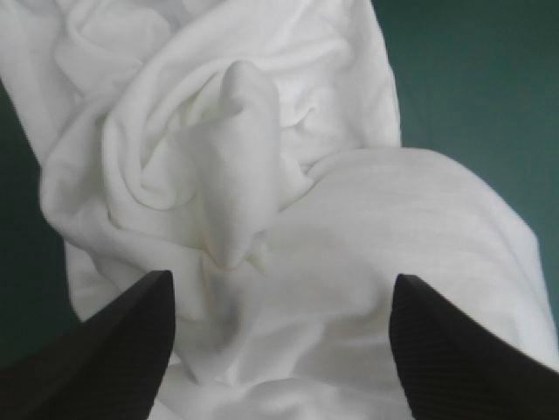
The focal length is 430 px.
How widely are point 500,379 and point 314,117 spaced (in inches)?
5.44

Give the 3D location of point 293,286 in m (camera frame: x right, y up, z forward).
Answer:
(0.005, -0.035, 0.156)

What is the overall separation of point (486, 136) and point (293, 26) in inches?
4.16

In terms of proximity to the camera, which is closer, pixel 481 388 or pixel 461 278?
pixel 481 388

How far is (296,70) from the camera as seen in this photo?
18.6 cm

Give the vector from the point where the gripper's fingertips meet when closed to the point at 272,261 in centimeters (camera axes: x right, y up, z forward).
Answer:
(-0.4, 0.6, 3.8)

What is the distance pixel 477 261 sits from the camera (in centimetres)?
15.4

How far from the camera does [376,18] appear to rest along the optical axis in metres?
0.205

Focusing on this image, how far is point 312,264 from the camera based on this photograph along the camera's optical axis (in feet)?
0.513

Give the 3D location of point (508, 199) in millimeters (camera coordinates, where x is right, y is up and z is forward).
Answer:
(111, -5, 210)

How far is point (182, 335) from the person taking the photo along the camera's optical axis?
0.149 meters

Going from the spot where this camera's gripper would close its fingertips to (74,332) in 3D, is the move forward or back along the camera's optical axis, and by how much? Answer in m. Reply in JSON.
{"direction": "back", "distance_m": 0.037}

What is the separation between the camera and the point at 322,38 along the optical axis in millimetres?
188

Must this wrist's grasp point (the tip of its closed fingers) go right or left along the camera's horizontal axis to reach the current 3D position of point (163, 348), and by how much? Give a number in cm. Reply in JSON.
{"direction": "left", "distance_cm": 3.1}

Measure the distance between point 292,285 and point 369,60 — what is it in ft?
0.344

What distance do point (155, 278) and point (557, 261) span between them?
0.195 metres

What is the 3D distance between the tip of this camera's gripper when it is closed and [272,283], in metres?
0.034

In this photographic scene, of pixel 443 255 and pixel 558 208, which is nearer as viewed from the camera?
pixel 443 255

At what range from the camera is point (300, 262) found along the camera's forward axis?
0.158 m

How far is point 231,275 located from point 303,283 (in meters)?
0.026

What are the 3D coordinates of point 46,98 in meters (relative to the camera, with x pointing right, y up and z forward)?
(-0.101, 0.040, 0.189)

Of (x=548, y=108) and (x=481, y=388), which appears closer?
(x=481, y=388)

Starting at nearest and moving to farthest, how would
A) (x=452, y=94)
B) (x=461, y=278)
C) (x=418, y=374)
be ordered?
(x=418, y=374) < (x=461, y=278) < (x=452, y=94)

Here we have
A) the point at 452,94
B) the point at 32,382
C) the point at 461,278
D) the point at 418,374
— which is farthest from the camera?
the point at 452,94

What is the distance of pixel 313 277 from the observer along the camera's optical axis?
155 mm

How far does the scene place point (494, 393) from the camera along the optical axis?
0.069 metres

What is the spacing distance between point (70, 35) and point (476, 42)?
18.1 cm
